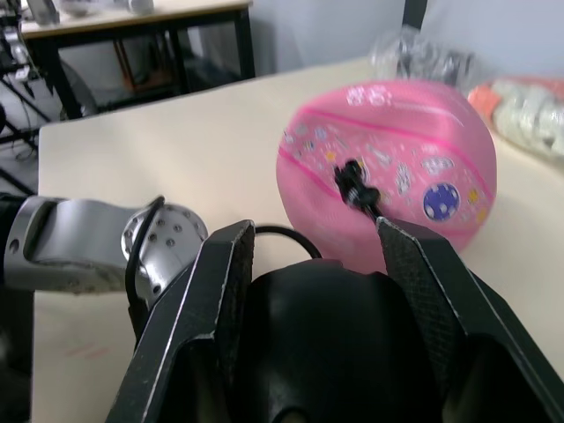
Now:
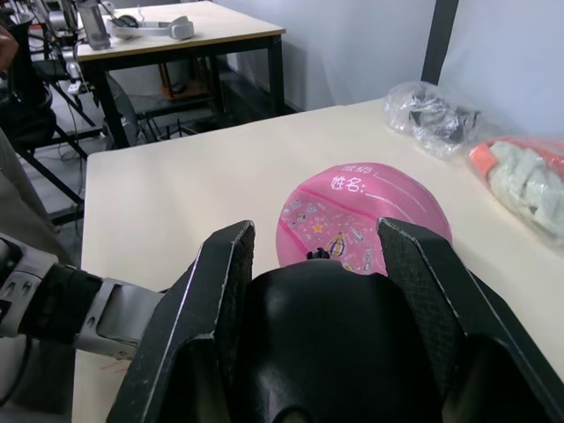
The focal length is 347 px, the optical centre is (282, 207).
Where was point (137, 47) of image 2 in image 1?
[90, 22]
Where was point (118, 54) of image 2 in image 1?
[69, 30]
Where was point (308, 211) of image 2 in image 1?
[317, 137]
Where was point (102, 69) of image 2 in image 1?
[53, 49]
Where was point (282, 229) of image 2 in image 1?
[286, 161]
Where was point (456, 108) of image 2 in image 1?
[449, 52]
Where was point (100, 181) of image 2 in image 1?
[56, 153]
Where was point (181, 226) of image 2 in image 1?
[157, 191]
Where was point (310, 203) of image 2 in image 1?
[319, 127]
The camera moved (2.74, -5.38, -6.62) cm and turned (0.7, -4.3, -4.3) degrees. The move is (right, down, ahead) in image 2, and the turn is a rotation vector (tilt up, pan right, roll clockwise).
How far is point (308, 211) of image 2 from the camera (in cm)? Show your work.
Same point in image 1: (317, 137)
Lens distortion: small
Without the rotation = (317, 137) rotated by (-0.7, 4.3, 4.3) degrees = (348, 144)
Parallax in y = 144 − 211 = -67 px
Pixels from centre = 144 − 207 = -63 px
Depth = (focal length × move down − pixels from centre × move ahead) / parallax = (347 × (-5.38) − (-63) × (-6.62)) / (-67) = (-1866.86 − 417.06) / (-67) = -2283.92 / (-67) = 34.1 cm
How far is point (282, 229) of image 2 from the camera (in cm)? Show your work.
Same point in image 1: (286, 161)
Lens distortion: small
Without the rotation = (286, 161) rotated by (-0.7, 4.3, 4.3) degrees = (315, 167)
Parallax in y = 167 − 229 = -62 px
Pixels from centre = 167 − 207 = -40 px
Depth = (focal length × move down − pixels from centre × move ahead) / parallax = (347 × (-5.38) − (-40) × (-6.62)) / (-62) = (-1866.86 − 264.8) / (-62) = -2131.66 / (-62) = 34.4 cm
